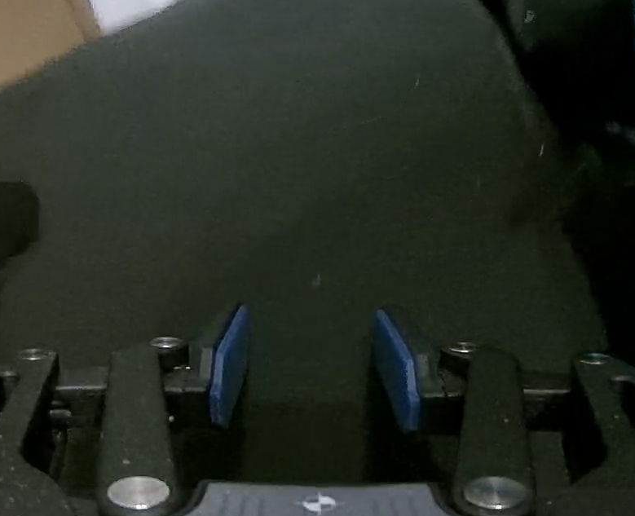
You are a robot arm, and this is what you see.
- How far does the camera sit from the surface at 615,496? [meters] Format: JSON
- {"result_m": 0.056}
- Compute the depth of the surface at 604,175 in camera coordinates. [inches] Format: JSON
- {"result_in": 10.2}
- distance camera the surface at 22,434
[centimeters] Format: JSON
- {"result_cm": 6.7}
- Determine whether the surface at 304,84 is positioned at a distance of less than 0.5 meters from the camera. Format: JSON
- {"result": true}
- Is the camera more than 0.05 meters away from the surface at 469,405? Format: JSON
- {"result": true}
